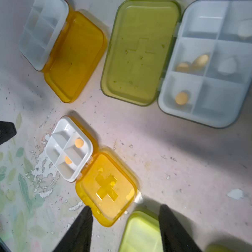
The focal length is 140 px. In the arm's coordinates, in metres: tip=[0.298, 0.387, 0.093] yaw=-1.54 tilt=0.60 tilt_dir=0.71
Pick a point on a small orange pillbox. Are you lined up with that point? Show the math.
Small orange pillbox: at (93, 165)
Going straight down, the gripper lands at: (148, 175)
Offset right in the image ≈ -0.072 m
Offset up in the image ≈ 0.004 m
Image right, in the arm's axes = (cos(yaw), sin(yaw)) = (cos(-1.54), sin(-1.54)) = (0.031, -1.000)
Image up, in the arm's axes = (-sin(yaw), cos(yaw)) = (1.000, 0.031)
Move = offset right · image right + offset up · image up = -0.072 · (0.031, -1.000) + 0.004 · (1.000, 0.031) = (0.002, 0.072) m
Goal = tip + move = (0.298, 0.387) + (0.002, 0.072) = (0.300, 0.459) m
Distance to move = √(0.002² + 0.072²) = 0.072 m
Lined up (within 0.02 m)? 0.072 ≥ 0.02, so no
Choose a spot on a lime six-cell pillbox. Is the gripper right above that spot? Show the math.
Lime six-cell pillbox: at (140, 52)
Going straight down, the gripper lands at: (148, 175)
Offset right in the image ≈ -0.008 m
Offset up in the image ≈ 0.132 m
Image right, in the arm's axes = (cos(yaw), sin(yaw)) = (cos(-1.54), sin(-1.54)) = (0.031, -1.000)
Image up, in the arm's axes = (-sin(yaw), cos(yaw)) = (1.000, 0.031)
Move = offset right · image right + offset up · image up = -0.008 · (0.031, -1.000) + 0.132 · (1.000, 0.031) = (0.132, 0.012) m
Goal = tip + move = (0.298, 0.387) + (0.132, 0.012) = (0.430, 0.399) m
Distance to move = √(0.132² + 0.012²) = 0.133 m
Lined up (within 0.02 m)? 0.133 ≥ 0.02, so no
